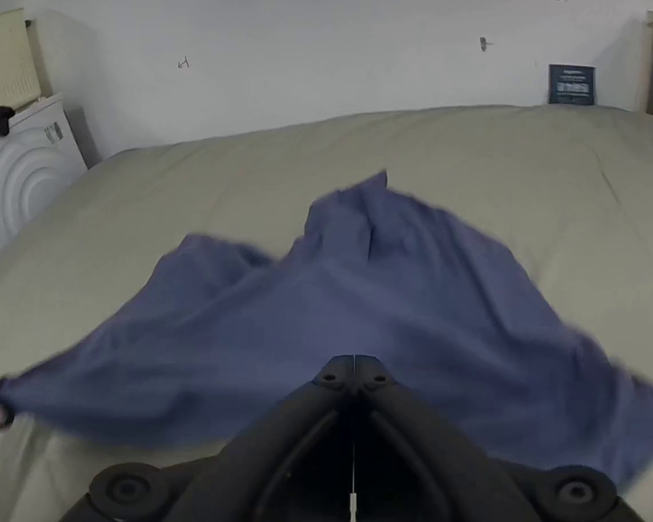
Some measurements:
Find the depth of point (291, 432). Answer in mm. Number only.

72

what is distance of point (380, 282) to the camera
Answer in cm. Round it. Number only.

33

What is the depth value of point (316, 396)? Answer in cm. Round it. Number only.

9

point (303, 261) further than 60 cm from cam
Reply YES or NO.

NO

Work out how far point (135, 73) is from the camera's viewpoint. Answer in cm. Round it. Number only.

95

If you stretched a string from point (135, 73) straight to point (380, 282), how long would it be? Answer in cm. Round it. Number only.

123

